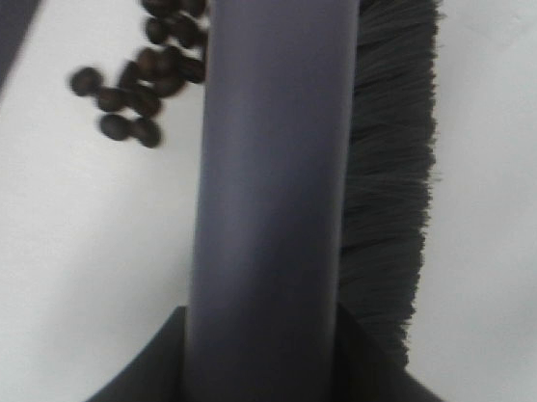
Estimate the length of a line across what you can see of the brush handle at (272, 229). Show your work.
Physical size ≈ 2.8 cm
Endpoints: (197, 224), (338, 234)
Apparent size = √((338 - 197)² + (234 - 224)²) = 141 px
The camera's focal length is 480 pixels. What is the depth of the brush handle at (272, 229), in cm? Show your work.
Depth = focal length × physical size / apparent size = 480 × 2.8 / 141 = 9.5 cm
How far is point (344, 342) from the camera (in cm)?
9.7
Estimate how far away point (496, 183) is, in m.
0.162
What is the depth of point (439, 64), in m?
0.151
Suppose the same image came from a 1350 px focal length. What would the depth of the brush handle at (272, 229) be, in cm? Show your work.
Depth = focal length × physical size / apparent size = 1350 × 2.8 / 141 = 26.8 cm
